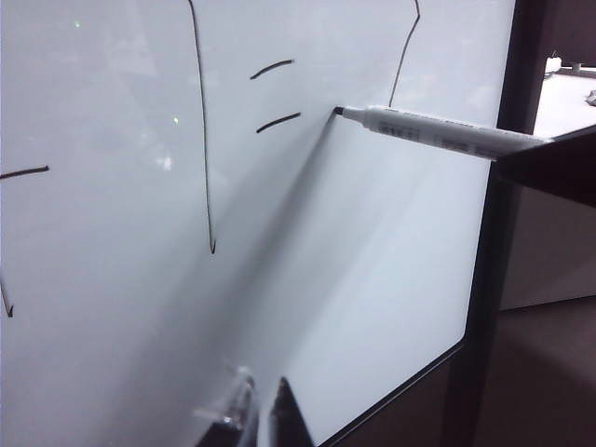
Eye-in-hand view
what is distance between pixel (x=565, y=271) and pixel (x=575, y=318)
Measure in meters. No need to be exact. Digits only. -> 0.17
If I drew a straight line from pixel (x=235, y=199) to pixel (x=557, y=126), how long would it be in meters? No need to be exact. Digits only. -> 0.87
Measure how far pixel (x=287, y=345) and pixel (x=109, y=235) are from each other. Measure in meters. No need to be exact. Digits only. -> 0.16
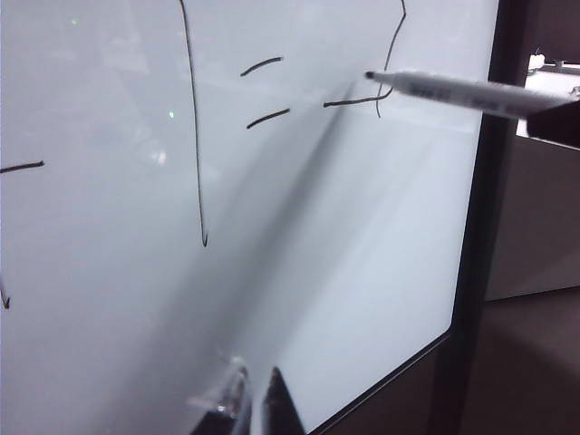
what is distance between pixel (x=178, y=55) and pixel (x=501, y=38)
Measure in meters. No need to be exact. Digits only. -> 0.28
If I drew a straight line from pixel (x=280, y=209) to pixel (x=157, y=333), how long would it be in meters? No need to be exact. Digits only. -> 0.10
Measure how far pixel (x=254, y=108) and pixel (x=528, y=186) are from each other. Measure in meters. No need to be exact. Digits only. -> 1.27
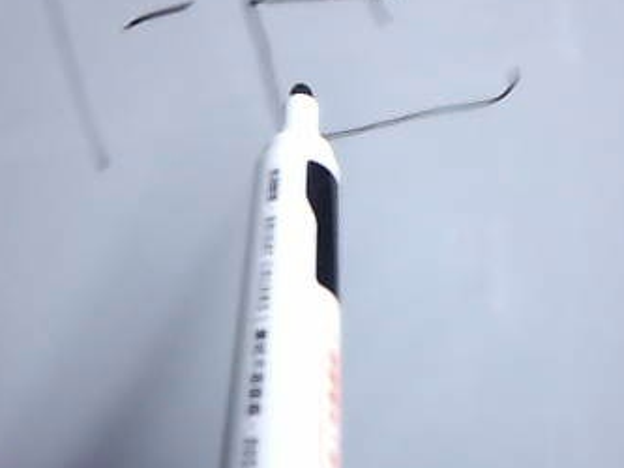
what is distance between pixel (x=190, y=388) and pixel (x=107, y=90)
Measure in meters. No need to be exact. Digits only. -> 0.17
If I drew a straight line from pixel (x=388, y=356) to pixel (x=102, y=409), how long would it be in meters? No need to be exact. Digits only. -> 0.17
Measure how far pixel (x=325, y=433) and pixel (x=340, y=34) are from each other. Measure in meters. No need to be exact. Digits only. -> 0.26
